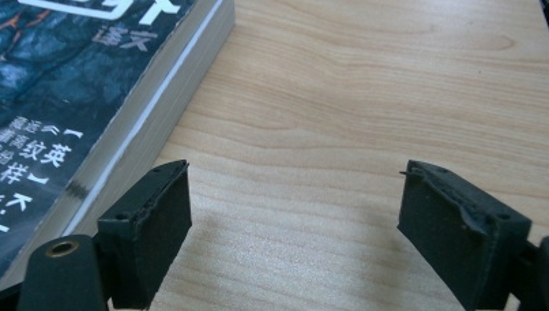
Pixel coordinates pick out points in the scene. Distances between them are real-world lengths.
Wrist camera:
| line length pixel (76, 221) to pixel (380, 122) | 12.4 cm |
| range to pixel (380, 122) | 13.6 cm |
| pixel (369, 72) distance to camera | 15.2 cm |
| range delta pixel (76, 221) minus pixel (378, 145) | -4.0 cm |
